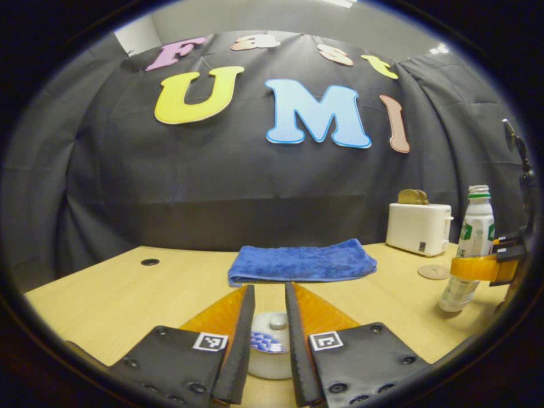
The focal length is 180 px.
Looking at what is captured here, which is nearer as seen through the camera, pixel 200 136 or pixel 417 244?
pixel 417 244

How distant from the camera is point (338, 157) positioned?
0.556 m

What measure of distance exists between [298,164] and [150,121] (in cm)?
59.0

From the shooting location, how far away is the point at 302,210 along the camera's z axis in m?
0.559

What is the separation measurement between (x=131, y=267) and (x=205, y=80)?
31.09 inches

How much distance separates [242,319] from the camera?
0.250 feet

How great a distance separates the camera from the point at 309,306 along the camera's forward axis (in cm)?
9.1

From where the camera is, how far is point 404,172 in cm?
57.9

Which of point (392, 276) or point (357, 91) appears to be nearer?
point (392, 276)

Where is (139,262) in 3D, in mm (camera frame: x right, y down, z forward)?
(-400, 200, 413)

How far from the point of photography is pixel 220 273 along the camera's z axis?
403mm

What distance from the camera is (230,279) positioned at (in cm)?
35.4

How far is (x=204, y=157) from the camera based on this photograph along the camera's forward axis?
0.530m

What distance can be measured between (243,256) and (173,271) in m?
0.198

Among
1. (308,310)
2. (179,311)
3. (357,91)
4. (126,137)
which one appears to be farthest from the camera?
(357,91)

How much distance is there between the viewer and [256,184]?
544mm

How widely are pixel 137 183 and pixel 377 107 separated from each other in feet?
3.303

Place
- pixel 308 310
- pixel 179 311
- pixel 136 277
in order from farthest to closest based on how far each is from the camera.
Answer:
pixel 136 277
pixel 179 311
pixel 308 310

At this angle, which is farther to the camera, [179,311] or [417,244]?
[417,244]

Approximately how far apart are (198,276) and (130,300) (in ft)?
0.613

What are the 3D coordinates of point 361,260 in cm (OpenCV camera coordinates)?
(22.6, 15.9, 39.4)

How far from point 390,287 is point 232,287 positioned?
0.336 metres

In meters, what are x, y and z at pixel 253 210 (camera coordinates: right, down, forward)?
(-0.058, 0.023, 0.550)
